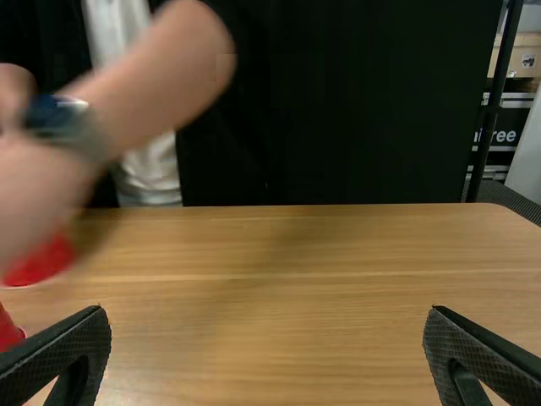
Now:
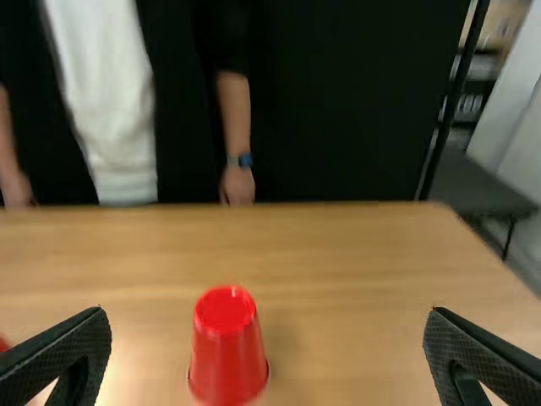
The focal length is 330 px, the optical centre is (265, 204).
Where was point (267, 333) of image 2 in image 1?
[306, 320]
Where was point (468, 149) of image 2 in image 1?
[507, 181]
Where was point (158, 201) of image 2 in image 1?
[183, 206]
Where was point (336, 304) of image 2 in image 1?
[388, 293]
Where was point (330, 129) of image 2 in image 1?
[362, 139]
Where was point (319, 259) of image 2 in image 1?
[362, 250]
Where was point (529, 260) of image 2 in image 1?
out of view
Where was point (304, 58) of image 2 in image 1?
[333, 65]
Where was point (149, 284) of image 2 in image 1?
[167, 272]
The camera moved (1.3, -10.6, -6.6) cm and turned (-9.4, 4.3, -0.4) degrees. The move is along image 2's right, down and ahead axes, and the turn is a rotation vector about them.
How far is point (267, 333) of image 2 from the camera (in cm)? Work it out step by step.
In image 1: (306, 320)
Lens distortion: small
With the camera's turn undone = (306, 320) rotated by (9.4, -4.3, 0.4) degrees = (279, 262)
Shift in y = 262 − 333 = -71 px
Pixels from centre = 262 − 204 = 58 px
Depth = (focal length × move down − pixels from centre × move ahead) ÷ shift = (330 × (-10.6) − 58 × (-6.6)) ÷ (-71) = (-3498 − (-382.8)) ÷ (-71) = -3115.2 ÷ (-71) = 43.9 cm
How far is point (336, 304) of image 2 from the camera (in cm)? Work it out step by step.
In image 1: (388, 293)
Lens distortion: small
With the camera's turn undone = (388, 293) rotated by (9.4, -4.3, 0.4) degrees = (357, 236)
Shift in y = 236 − 304 = -68 px
Pixels from centre = 236 − 204 = 32 px
Depth = (focal length × move down − pixels from centre × move ahead) ÷ shift = (330 × (-10.6) − 32 × (-6.6)) ÷ (-68) = (-3498 − (-211.2)) ÷ (-68) = -3286.8 ÷ (-68) = 48.3 cm
